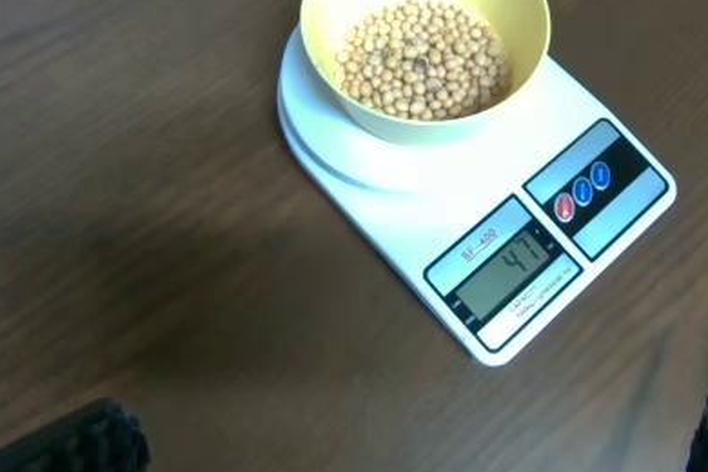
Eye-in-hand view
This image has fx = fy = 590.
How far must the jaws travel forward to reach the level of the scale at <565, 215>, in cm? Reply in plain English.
The along-axis distance from the fingertips to the scale at <565, 215> works out to 21.6 cm.
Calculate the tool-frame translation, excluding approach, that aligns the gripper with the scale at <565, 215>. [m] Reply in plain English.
The sideways and vertical offset from the gripper's axis to the scale at <565, 215> is 0.076 m to the right and 0.059 m down.
